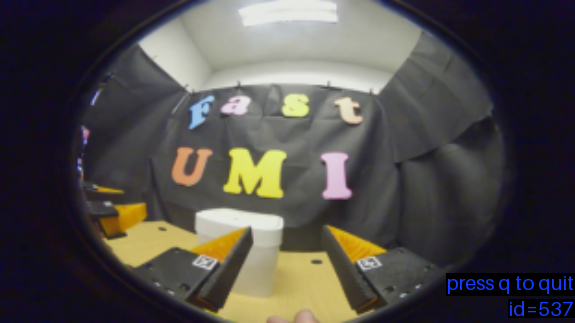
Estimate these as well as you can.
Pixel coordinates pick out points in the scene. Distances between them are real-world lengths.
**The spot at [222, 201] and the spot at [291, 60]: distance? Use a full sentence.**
A straight line from the spot at [222, 201] to the spot at [291, 60] would be 96.3 inches long.

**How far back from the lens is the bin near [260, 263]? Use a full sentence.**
Looking through the camera, the bin near [260, 263] is about 9.4 inches away.

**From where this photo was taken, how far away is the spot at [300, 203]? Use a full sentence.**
Along the camera's viewing axis, the spot at [300, 203] is 29.3 inches out.

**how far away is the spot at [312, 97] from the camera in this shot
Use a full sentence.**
Measured from the camera, the spot at [312, 97] is 39.7 inches away.

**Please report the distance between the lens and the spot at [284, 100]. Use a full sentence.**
The estimated depth of the spot at [284, 100] from the camera is 39.7 inches.

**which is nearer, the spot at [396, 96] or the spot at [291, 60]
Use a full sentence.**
In this photo, of the spot at [396, 96] and the spot at [291, 60], the one closer to the camera is the spot at [396, 96].

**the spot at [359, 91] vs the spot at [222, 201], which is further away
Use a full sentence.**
Seen from the camera, of the spot at [359, 91] and the spot at [222, 201] the further one is the spot at [359, 91].

